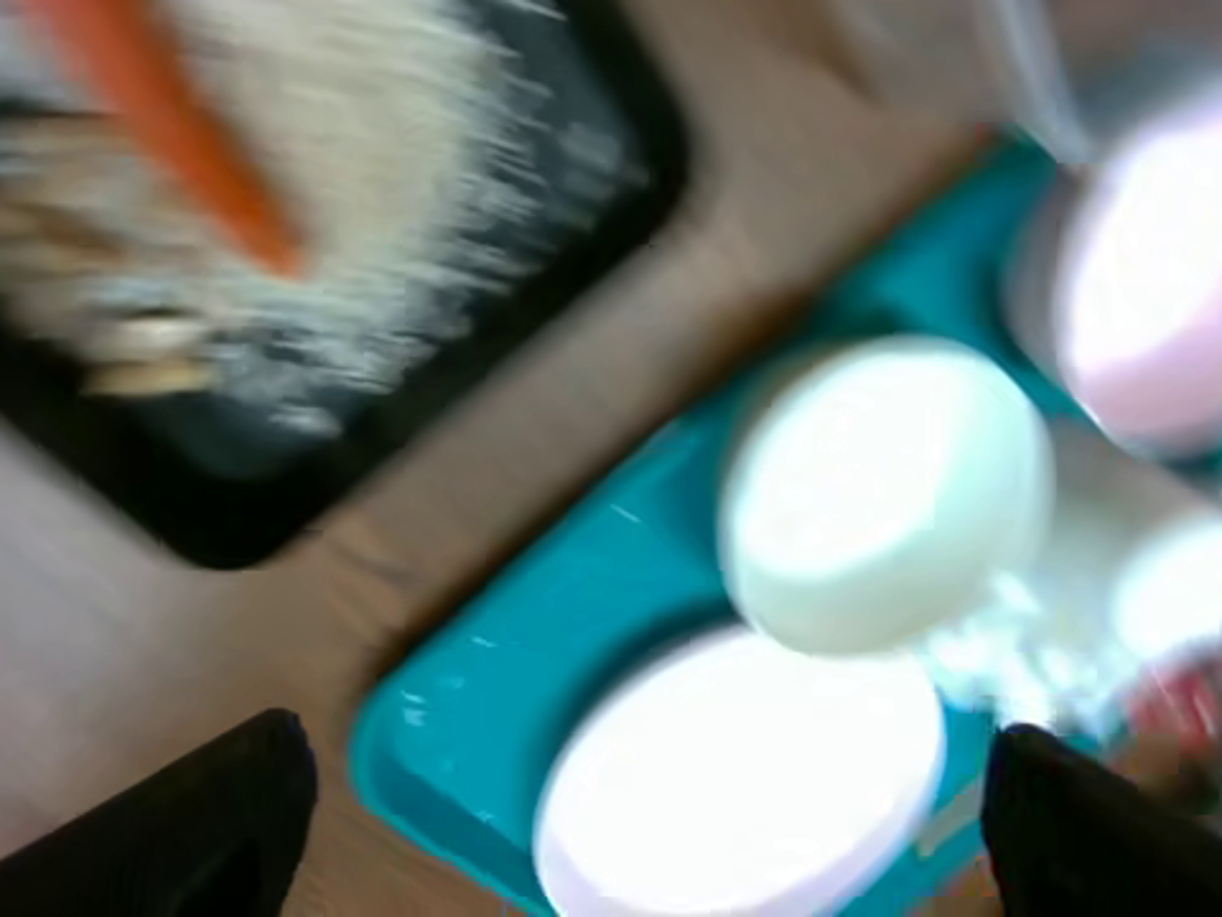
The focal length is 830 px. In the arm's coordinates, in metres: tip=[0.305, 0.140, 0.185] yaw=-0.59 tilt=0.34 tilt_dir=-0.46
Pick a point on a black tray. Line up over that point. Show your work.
Black tray: at (222, 482)
Going straight down, the gripper lands at: (455, 341)
Gap right in the picture ~ -0.073 m
Gap up in the picture ~ -0.040 m
Picture right, in the arm's axes = (cos(yaw), sin(yaw)) = (cos(-0.59), sin(-0.59)) = (0.831, -0.556)
Picture up, in the arm's axes = (-sin(yaw), cos(yaw)) = (0.556, 0.831)
Move = gap right * picture right + gap up * picture up = -0.073 * (0.831, -0.556) + (-0.040) * (0.556, 0.831) = (-0.083, 0.007) m
Target = tip + move = (0.305, 0.140) + (-0.083, 0.007) = (0.222, 0.147) m
Length of the move = sqrt((-0.083)**2 + 0.007**2) = 0.083 m
Already lined up (within 0.02 m)? 0.083 >= 0.02, so no
